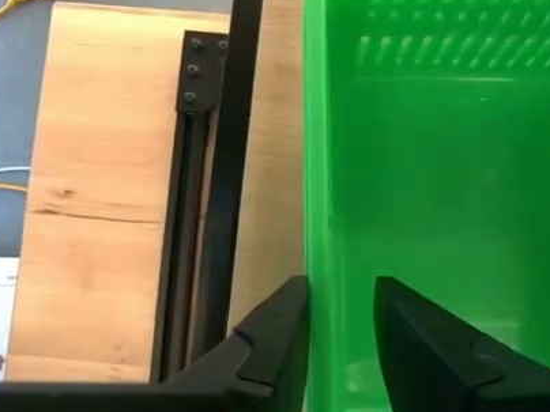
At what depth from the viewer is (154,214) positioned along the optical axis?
346 mm

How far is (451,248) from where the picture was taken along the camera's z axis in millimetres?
183

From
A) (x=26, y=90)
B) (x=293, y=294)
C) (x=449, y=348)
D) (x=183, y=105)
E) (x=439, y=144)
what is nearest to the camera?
(x=449, y=348)

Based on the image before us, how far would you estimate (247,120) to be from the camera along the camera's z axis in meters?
0.162

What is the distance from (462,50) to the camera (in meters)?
0.177

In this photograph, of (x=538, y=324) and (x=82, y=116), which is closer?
(x=538, y=324)

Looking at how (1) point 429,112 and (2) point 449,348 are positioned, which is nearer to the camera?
(2) point 449,348

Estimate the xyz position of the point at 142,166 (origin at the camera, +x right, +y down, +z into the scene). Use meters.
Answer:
(-0.101, -0.030, 0.350)

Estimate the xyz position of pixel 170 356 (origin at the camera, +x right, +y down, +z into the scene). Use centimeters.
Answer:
(-7.6, 11.2, 32.8)

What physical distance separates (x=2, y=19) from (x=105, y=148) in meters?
1.181

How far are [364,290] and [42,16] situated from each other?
136.9 centimetres

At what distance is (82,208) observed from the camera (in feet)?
1.156

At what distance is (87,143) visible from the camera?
35.6cm

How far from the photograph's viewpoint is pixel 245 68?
16.4cm

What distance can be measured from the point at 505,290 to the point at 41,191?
33.4 cm

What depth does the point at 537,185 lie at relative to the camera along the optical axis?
0.606 ft

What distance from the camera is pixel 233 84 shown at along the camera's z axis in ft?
0.538

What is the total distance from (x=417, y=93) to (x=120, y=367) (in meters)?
0.288

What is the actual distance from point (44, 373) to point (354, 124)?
30.5cm

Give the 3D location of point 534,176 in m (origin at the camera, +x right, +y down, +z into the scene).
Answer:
(0.114, -0.013, 0.185)

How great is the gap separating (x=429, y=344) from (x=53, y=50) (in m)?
0.384

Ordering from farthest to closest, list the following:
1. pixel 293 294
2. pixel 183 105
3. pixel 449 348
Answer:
pixel 183 105
pixel 293 294
pixel 449 348

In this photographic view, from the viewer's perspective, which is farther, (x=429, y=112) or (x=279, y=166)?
(x=429, y=112)
